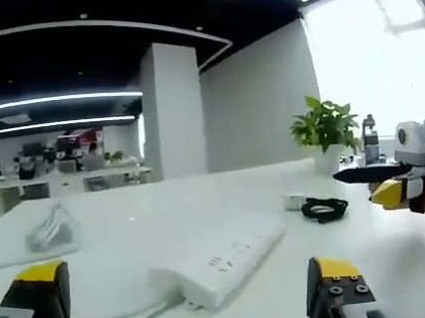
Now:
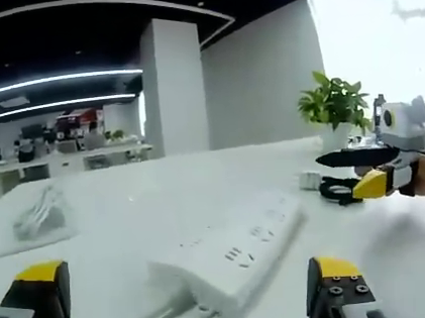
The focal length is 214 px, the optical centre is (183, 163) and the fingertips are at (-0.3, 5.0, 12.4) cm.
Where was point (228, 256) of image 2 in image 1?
[211, 263]
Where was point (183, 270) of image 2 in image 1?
[176, 273]
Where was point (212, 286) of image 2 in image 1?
[199, 286]
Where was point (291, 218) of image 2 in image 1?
[270, 235]
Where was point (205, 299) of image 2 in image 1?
[192, 296]
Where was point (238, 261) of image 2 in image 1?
[219, 267]
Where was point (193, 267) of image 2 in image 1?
[184, 271]
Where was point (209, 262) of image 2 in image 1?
[196, 267]
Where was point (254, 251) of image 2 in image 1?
[233, 260]
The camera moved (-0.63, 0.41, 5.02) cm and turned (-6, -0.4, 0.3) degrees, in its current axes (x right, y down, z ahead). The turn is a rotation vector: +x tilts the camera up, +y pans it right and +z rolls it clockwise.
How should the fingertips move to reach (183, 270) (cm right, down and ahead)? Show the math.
Same point in image 1: (176, 273)
Lens distortion: too large to triangulate
Depth ≈ 15.6 cm
Right of the camera ≈ 0.0 cm
Down from the camera ≈ 8.5 cm
From the fingertips = (right, down, depth) - fingertips = (0.0, 8.5, 15.6) - (-0.3, 5.0, 12.4) = (0.3, 3.5, 3.2) cm
Would closing now pinch that exact spot? no
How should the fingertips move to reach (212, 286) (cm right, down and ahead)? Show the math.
Same point in image 1: (199, 286)
Lens distortion: too large to triangulate
Depth ≈ 13.7 cm
Right of the camera ≈ 2.1 cm
Down from the camera ≈ 8.9 cm
From the fingertips = (right, down, depth) - fingertips = (2.1, 8.9, 13.7) - (-0.3, 5.0, 12.4) = (2.4, 3.9, 1.3) cm
Would closing now pinch that exact spot? no
